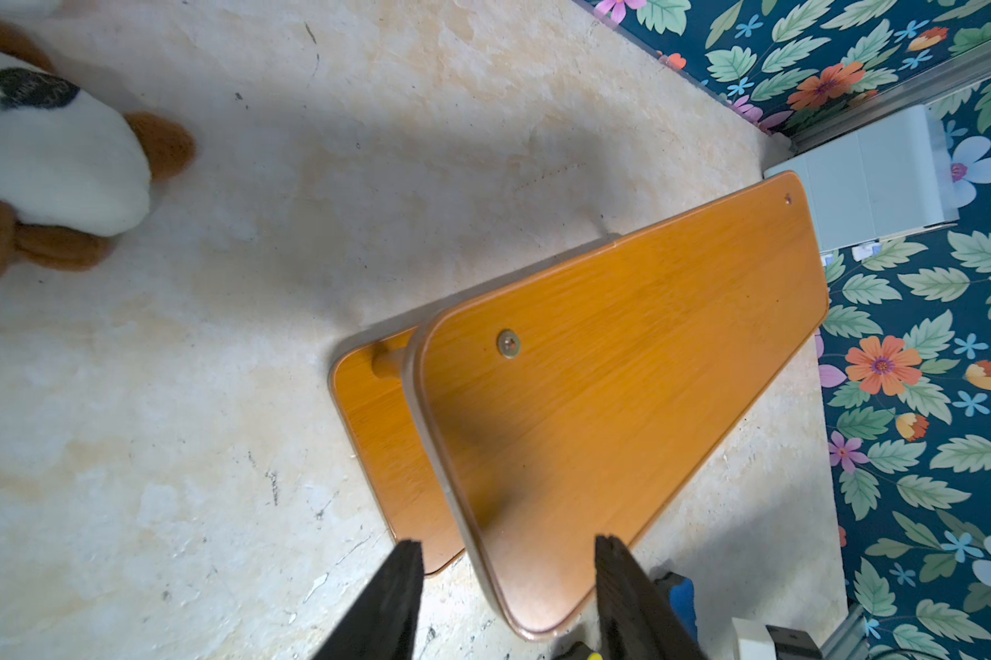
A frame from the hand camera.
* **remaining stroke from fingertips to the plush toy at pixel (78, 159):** 3.9 in
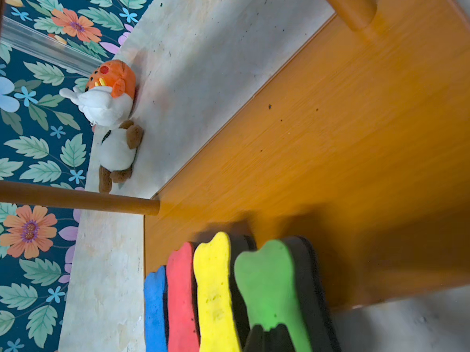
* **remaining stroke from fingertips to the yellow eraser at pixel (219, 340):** 1.1 in
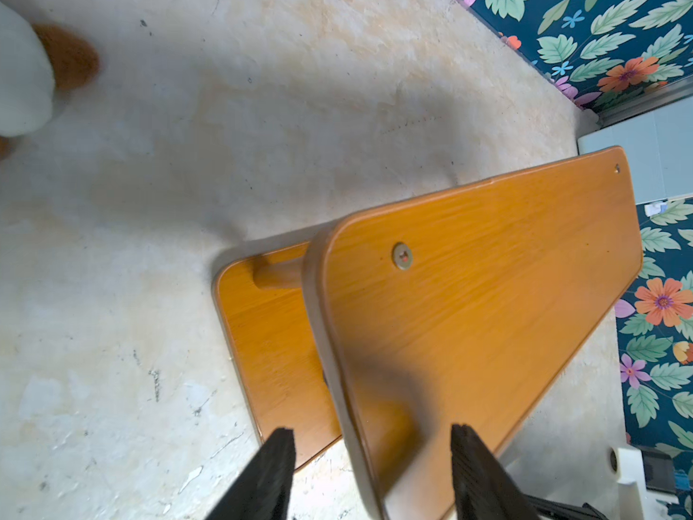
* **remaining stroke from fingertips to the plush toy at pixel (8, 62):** 3.6 in
